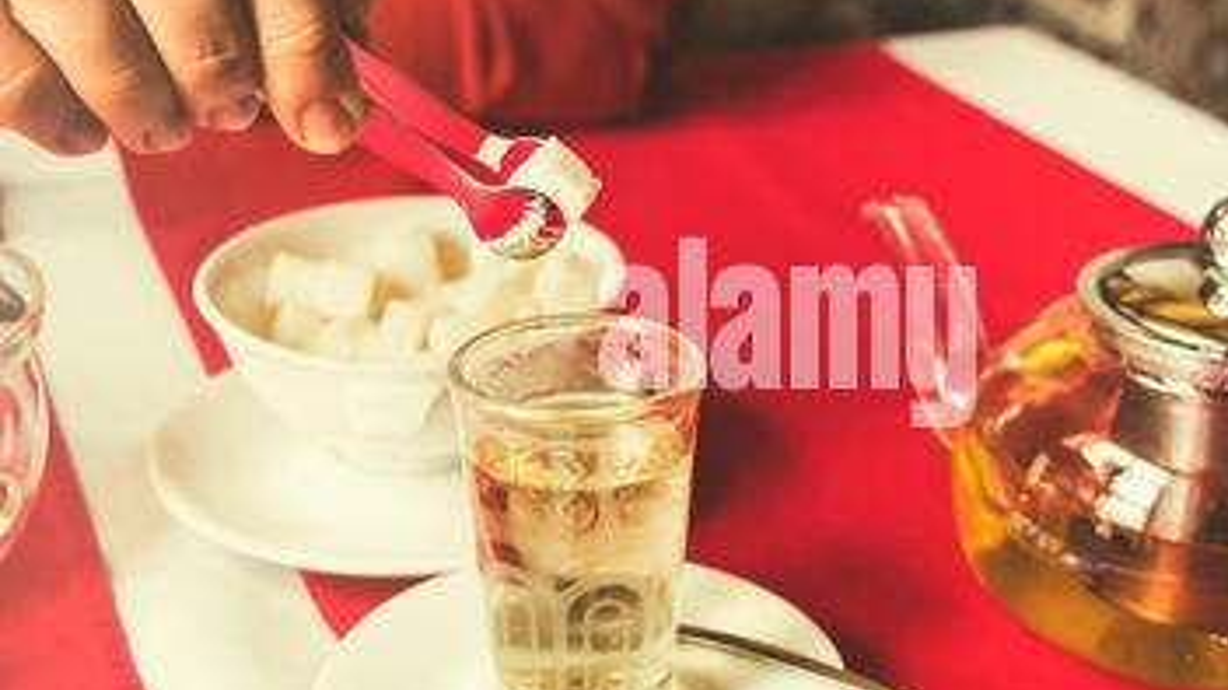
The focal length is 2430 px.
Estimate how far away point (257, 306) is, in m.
0.747
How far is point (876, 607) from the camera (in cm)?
68.5
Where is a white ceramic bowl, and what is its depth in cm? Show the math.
Pixel: (351, 387)
Edge pixels: (201, 313), (610, 302)
Apparent span = √((610 - 201)² + (313 - 302)²) = 409 px
True span ≈ 11.9 cm
Depth = focal length × true span / apparent span = 2430 × 11.9 / 409 = 70.7 cm
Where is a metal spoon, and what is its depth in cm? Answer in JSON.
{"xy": [799, 667], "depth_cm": 62.4}
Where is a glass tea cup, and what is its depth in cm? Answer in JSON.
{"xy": [579, 513], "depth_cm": 60.8}
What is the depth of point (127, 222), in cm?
92.1
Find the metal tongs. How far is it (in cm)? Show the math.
Pixel: (474, 162)
Edge pixels: (351, 57), (572, 222)
Apparent span = √((572 - 351)² + (222 - 57)²) = 276 px
True span ≈ 7.5 cm
Depth = focal length × true span / apparent span = 2430 × 7.5 / 276 = 66.0 cm
